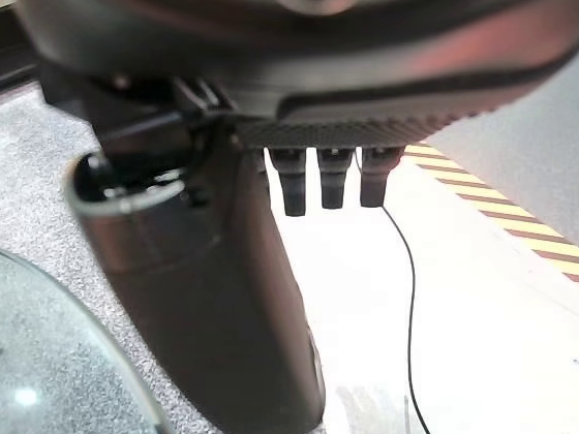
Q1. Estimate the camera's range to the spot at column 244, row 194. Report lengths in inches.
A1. 2.4 inches

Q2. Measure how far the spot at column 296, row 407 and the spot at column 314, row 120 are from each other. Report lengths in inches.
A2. 3.2 inches

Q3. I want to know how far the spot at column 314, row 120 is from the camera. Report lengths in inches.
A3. 2.3 inches

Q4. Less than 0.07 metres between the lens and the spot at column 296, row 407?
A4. no

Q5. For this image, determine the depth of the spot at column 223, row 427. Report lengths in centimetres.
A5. 8.4 centimetres

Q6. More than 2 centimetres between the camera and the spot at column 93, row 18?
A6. yes

